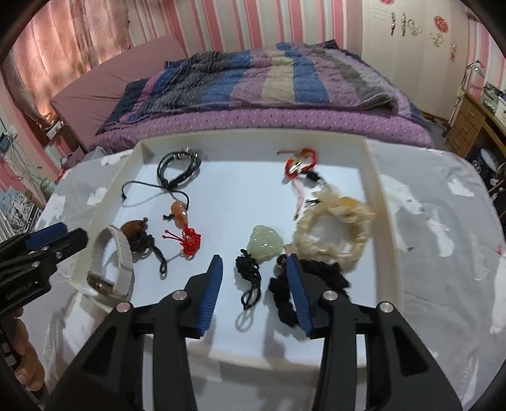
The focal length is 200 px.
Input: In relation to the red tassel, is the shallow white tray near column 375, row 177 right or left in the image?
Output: Right
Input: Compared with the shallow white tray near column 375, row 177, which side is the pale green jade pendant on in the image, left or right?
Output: Left
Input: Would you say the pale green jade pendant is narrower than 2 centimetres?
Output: No
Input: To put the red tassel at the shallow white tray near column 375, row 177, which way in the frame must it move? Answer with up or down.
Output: Up
